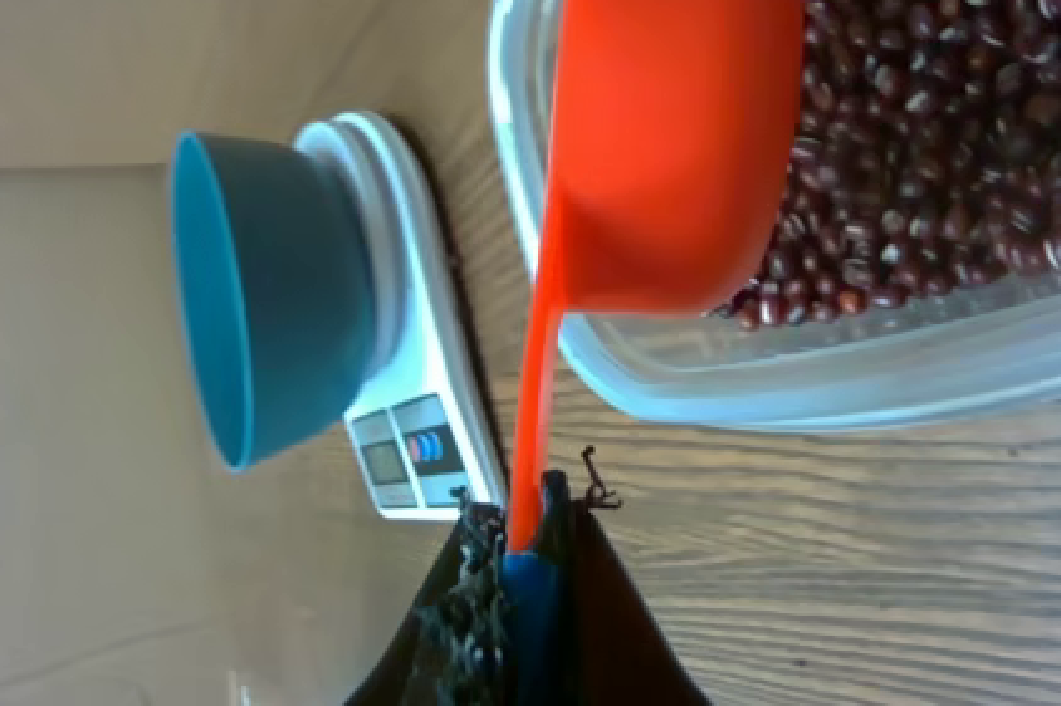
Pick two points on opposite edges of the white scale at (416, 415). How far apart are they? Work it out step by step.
Actual span ≈ 21.0 cm
Edge pixels: (340, 117), (441, 519)
Span in the image = sqrt((441 - 340)^2 + (519 - 117)^2) = 414 px
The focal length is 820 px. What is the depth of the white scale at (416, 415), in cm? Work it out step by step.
Distance from the camera = focal length * actual span / span in the image = 820 * 21.0 / 414 = 41.6 cm
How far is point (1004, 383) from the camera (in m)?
0.111
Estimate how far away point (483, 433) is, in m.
0.371
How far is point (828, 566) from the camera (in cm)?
22.5
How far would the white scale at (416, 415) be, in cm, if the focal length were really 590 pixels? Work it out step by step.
Distance from the camera = focal length * actual span / span in the image = 590 * 21.0 / 414 = 29.9 cm
